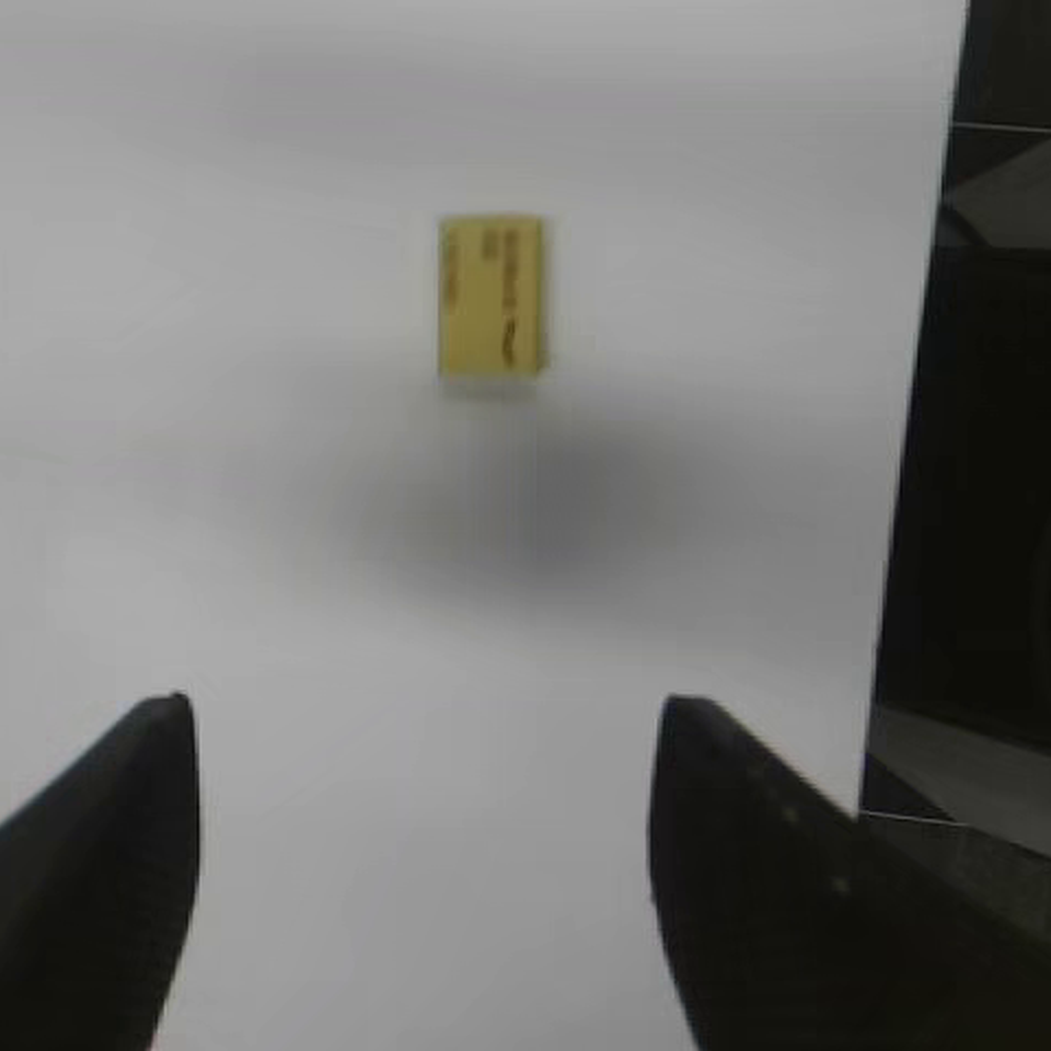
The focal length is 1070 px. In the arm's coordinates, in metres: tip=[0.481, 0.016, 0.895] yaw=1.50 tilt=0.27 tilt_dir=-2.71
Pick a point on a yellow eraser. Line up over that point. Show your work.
Yellow eraser: pixel (491, 252)
Spot straight below the gripper: (481, 578)
Gap right in the image ≈ 0.001 m
Gap up in the image ≈ 0.069 m
Image right, in the arm's axes = (cos(yaw), sin(yaw)) = (cos(1.50), sin(1.50)) = (0.071, 0.997)
Image up, in the arm's axes = (-sin(yaw), cos(yaw)) = (-0.997, 0.071)
Move = gap right · image right + gap up · image up = 0.001 · (0.071, 0.997) + 0.069 · (-0.997, 0.071) = (-0.069, 0.006) m
New position = tip + move = (0.481, 0.016) + (-0.069, 0.006) = (0.412, 0.022) m
Distance to move = √((-0.069)² + 0.006²) = 0.069 m
Lined up to begin with (within 0.02 m)? 0.069 ≥ 0.02, so no
